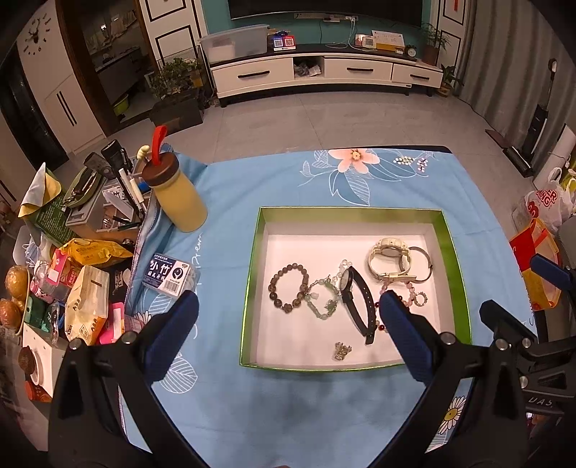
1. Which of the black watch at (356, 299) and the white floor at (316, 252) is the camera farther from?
white floor
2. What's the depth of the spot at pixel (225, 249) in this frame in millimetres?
354
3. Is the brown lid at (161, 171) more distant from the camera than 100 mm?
Yep
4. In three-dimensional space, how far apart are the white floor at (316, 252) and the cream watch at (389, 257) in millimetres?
117
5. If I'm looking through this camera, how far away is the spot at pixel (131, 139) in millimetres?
1545
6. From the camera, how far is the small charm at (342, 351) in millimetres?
252
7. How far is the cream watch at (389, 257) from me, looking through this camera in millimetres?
320
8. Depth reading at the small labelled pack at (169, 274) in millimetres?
299
